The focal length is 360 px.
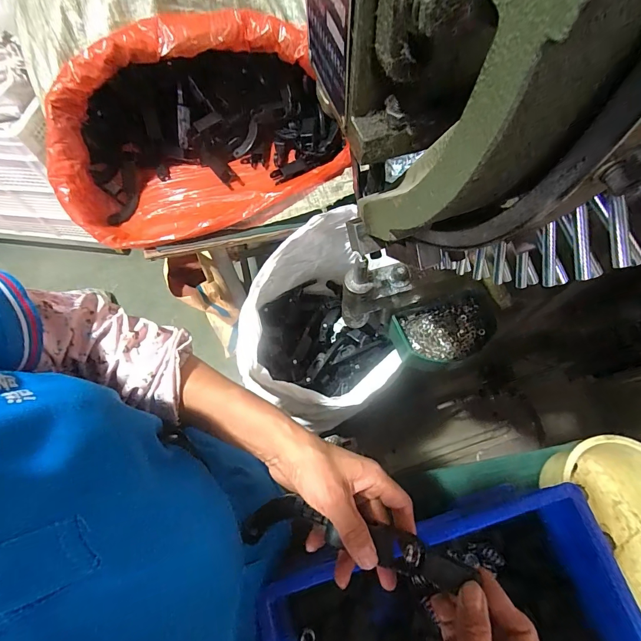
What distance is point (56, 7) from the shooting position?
0.515 m

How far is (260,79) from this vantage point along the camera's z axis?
63.0cm

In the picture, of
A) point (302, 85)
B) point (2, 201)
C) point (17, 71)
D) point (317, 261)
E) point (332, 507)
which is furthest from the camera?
point (2, 201)

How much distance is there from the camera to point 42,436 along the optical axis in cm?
18.4

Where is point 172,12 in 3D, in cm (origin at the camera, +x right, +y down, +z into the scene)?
(-21.2, -44.2, 52.4)

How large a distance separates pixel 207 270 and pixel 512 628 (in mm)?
1063

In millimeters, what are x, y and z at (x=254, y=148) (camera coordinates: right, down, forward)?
(-129, -335, 710)

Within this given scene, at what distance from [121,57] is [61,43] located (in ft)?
0.330

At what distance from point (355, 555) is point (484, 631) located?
9.6 centimetres

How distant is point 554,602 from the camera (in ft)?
1.274

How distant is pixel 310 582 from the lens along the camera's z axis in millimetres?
357

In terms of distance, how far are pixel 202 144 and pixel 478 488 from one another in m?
0.749

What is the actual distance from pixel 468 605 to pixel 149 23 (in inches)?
29.93

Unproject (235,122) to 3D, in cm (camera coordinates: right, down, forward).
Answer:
(-15.6, -36.7, 67.5)

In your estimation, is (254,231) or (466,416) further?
(466,416)

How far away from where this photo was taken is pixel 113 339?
304 mm

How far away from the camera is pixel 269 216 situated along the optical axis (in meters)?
0.671

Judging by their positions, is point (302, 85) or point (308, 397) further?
point (302, 85)

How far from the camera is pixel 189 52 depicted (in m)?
0.552

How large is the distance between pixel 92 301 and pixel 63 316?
1.51 inches

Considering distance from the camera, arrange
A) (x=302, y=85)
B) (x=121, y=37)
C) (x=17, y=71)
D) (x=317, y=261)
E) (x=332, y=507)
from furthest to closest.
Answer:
(x=17, y=71)
(x=317, y=261)
(x=302, y=85)
(x=121, y=37)
(x=332, y=507)

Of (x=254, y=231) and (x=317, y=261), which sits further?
(x=317, y=261)

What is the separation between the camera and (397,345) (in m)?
0.521
